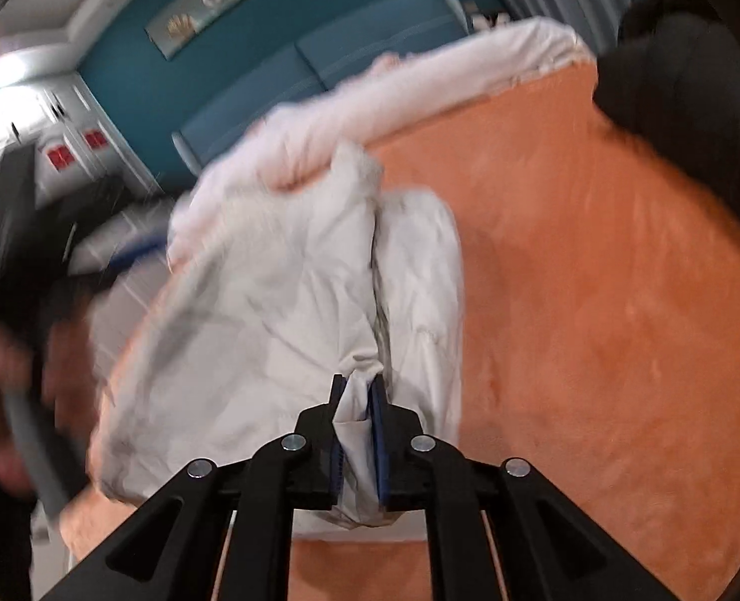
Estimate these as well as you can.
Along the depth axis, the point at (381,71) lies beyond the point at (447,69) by 18.7 inches.
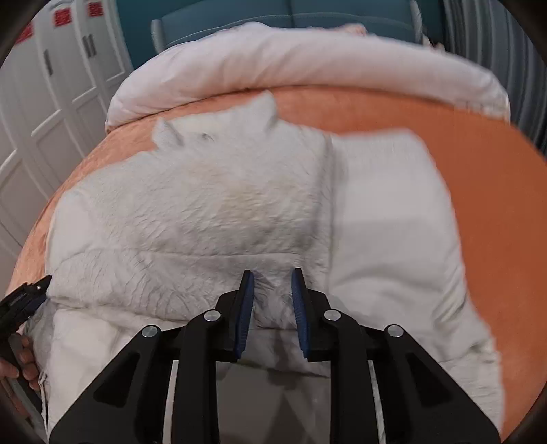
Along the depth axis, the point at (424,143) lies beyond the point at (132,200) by 3.0 inches.
